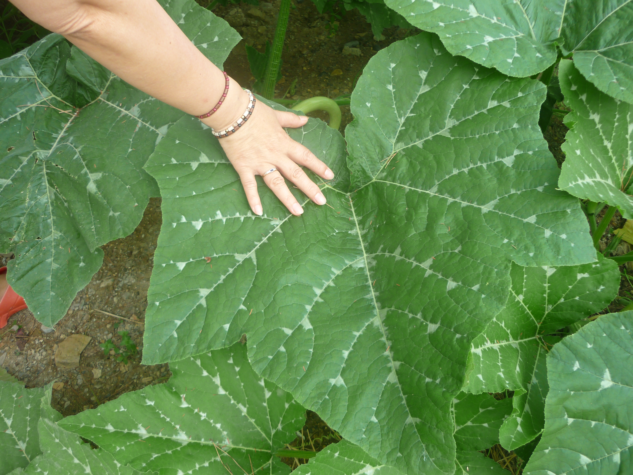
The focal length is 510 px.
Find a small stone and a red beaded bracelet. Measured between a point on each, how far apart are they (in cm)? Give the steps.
Small stone: pixel (71, 351), depth ~ 88.2 cm
Red beaded bracelet: pixel (219, 102), depth ~ 57.4 cm
Gap in the image plane ~ 47.3 cm
Depth gap = 88.2 - 57.4 = 30.8 cm
Distance = sqrt(gap in the image plane**2 + depth gap**2) = sqrt(47.3**2 + 30.8**2) = 56.4 cm
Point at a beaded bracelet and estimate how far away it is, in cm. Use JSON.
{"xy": [239, 120], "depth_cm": 59.3}
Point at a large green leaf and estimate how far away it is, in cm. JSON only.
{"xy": [530, 339], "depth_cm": 71.0}
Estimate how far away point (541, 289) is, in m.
0.694
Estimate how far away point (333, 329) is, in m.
0.540
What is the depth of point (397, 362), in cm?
52.1
